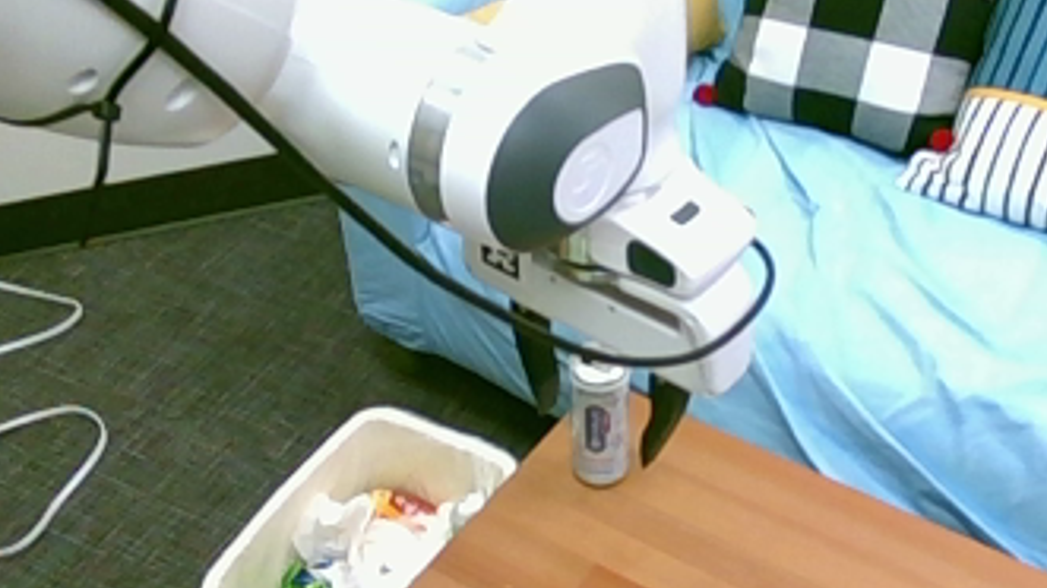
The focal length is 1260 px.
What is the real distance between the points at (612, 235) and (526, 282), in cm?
11.6
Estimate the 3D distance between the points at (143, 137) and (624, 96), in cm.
26.3
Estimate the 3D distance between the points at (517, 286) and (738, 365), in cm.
15.5
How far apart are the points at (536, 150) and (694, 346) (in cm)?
19.6
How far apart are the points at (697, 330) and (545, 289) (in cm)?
11.6
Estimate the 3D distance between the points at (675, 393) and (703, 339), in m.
0.080
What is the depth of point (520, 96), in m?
0.560
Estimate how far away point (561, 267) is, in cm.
75.9
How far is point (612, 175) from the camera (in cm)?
60.1
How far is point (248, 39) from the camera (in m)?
0.368
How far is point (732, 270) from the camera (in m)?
0.702
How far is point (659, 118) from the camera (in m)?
0.650
